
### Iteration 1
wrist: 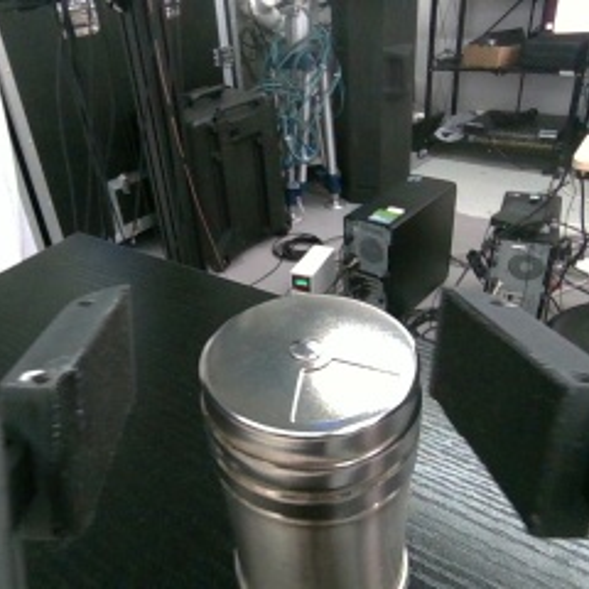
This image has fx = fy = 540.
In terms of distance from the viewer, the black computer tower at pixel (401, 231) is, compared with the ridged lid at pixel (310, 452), farther.
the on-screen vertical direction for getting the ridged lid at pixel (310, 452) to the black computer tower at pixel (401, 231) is up
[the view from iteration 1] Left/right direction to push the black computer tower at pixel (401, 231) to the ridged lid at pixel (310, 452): left.

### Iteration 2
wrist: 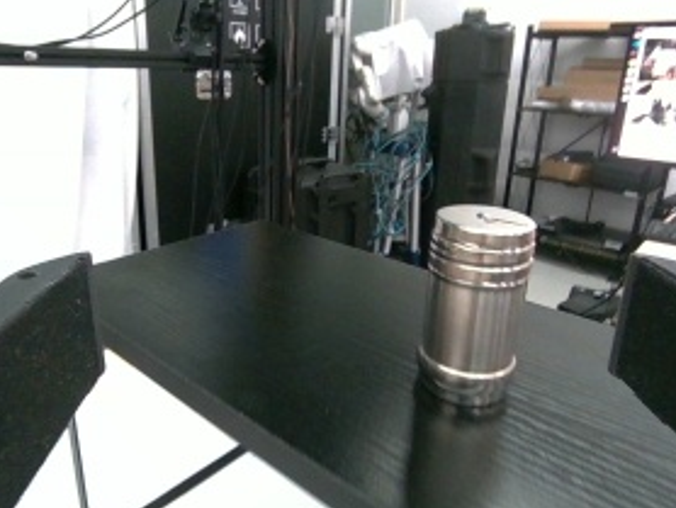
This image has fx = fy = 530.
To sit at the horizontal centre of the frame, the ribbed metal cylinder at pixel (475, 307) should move left.
